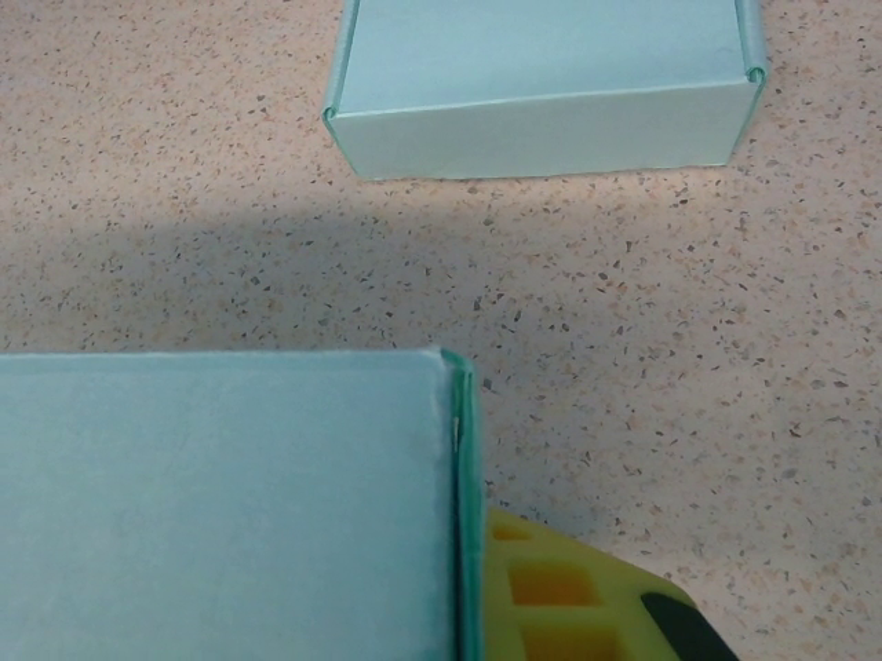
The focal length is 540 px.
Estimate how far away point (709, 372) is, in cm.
18.0
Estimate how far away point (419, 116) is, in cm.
19.6
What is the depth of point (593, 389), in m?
0.186
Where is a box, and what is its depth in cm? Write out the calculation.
Location: (448, 88)
Opposite edges: (328, 89), (761, 89)
Apparent span = 761 - 328 = 433 px
Actual span ~ 15.0 cm
Depth = focal length * actual span / apparent span = 540 * 15.0 / 433 = 18.7 cm
